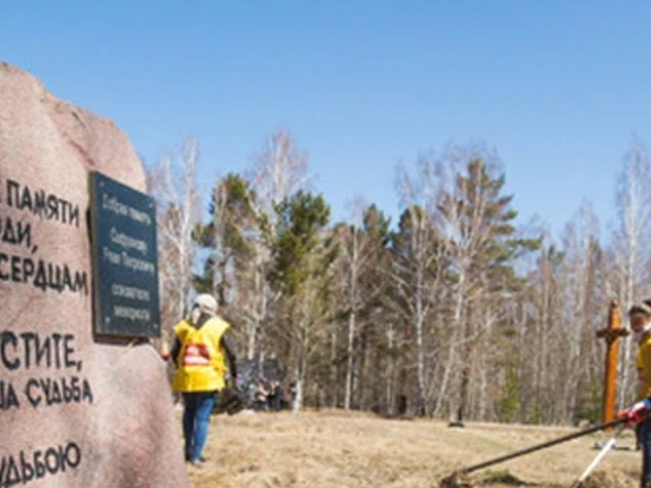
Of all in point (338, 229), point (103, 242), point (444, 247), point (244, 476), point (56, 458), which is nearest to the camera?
point (56, 458)

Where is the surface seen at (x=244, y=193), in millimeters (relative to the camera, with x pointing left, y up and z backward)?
(2996, 1756, -28401)

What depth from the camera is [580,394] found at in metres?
38.4

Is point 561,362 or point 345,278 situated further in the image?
point 561,362

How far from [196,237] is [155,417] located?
26.7m

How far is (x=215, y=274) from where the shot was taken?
2963cm

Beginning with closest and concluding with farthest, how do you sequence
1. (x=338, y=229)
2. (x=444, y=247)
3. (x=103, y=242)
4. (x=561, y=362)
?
(x=103, y=242), (x=444, y=247), (x=338, y=229), (x=561, y=362)

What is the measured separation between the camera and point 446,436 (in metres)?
12.8

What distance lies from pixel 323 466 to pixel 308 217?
1941 cm

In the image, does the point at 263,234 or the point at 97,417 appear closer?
the point at 97,417

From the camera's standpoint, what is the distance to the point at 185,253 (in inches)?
1015

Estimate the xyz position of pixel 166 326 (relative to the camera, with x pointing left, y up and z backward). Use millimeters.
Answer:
(6707, -3526, -31869)

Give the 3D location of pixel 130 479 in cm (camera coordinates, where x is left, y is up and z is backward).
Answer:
(75, -91, -284)

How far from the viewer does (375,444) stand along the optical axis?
32.0ft

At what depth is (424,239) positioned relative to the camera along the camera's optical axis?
26.2m

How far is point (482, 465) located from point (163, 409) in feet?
10.7

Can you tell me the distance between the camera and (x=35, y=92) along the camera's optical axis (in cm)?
280

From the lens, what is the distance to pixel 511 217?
33009 mm

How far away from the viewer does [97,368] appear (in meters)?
2.85

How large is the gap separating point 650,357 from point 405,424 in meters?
11.4

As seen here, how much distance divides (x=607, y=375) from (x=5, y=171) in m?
12.9

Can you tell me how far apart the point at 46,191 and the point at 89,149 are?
0.37 meters

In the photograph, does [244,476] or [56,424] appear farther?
[244,476]
